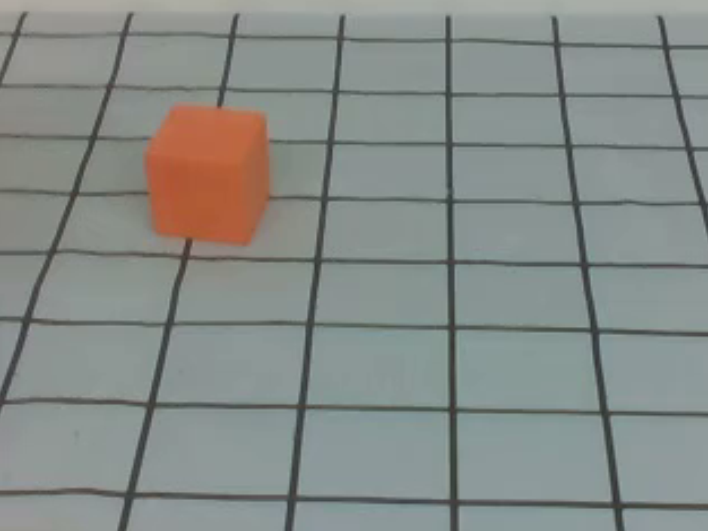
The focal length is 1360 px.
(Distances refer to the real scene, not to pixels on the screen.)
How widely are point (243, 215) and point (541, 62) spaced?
19.2 centimetres

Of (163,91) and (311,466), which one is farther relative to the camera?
(163,91)

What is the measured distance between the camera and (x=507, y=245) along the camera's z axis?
1.772 feet

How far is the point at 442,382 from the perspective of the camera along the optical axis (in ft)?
1.564

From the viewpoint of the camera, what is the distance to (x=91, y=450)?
450 mm

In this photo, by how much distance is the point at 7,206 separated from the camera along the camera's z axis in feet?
1.837

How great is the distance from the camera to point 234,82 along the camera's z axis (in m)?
0.632

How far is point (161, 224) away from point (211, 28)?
161 millimetres

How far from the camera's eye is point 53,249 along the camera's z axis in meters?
0.538

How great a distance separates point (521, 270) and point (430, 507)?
13.1cm

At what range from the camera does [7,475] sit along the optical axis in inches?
17.33

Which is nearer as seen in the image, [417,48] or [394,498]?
[394,498]

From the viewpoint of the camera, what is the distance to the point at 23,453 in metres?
0.449

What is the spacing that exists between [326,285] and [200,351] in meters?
0.058

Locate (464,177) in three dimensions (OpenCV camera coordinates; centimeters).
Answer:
(4.6, -3.7, 57.6)

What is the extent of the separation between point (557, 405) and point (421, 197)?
130 mm

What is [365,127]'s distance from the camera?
23.77 inches

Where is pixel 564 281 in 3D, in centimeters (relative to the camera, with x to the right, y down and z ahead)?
(8.1, 0.6, 52.3)

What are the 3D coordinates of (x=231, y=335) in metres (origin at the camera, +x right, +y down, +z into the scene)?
(-0.045, 0.026, 0.497)

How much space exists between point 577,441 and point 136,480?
147mm
